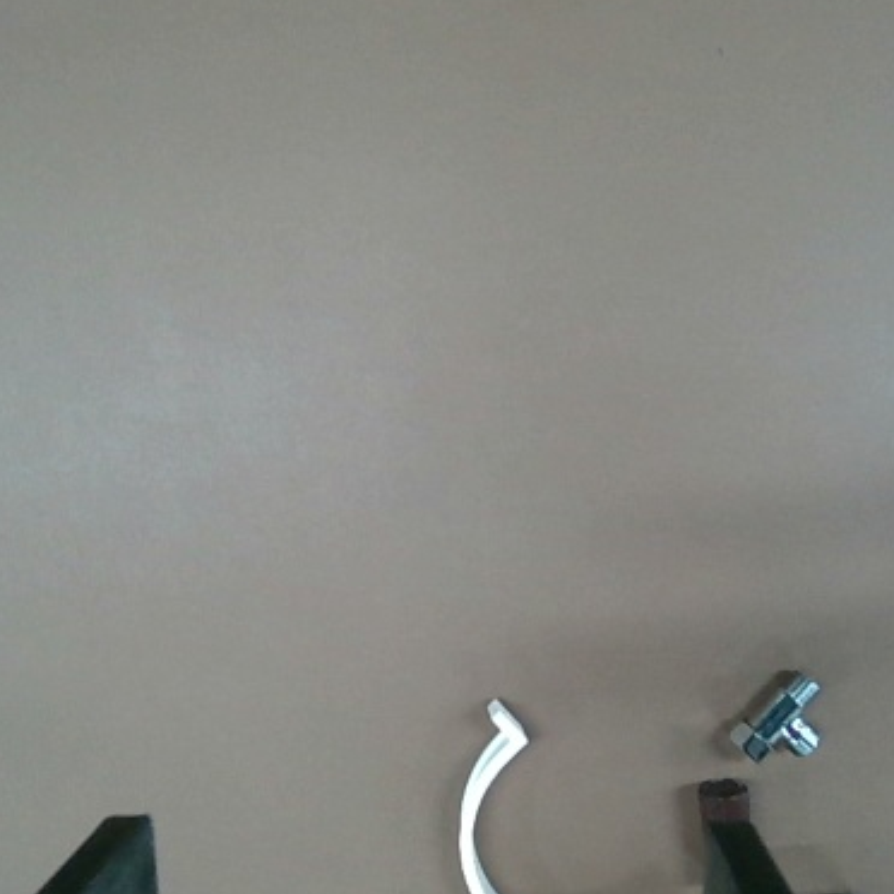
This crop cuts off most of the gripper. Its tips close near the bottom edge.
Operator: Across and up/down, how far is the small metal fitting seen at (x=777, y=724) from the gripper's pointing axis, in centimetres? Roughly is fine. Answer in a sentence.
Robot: In the end effector's frame, pointing the fingers straight at the small metal fitting seen at (x=777, y=724) calls for a shift of 18 centimetres to the right and 9 centimetres down.
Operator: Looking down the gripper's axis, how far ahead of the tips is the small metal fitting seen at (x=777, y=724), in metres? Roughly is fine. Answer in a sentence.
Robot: The approach-axis offset between the TCP and the small metal fitting seen at (x=777, y=724) is 0.37 metres.
